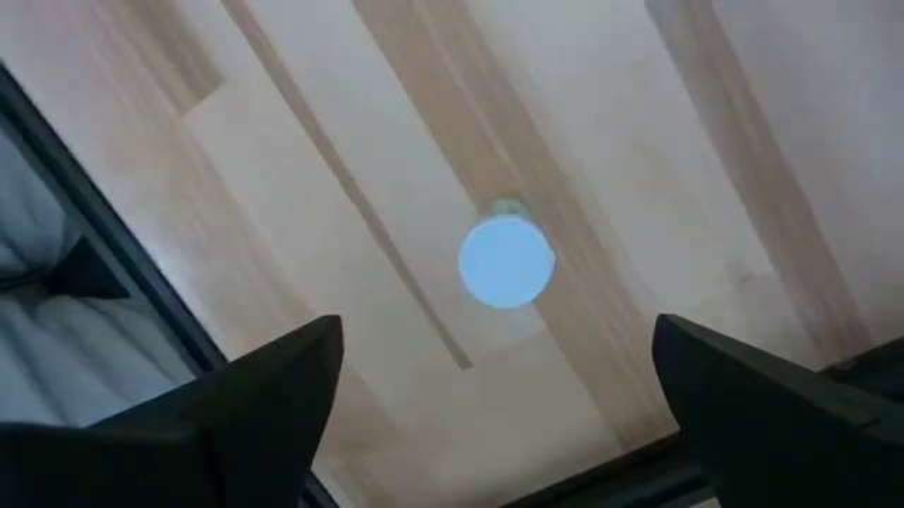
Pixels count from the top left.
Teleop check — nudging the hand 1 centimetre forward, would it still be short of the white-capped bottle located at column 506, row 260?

Yep.

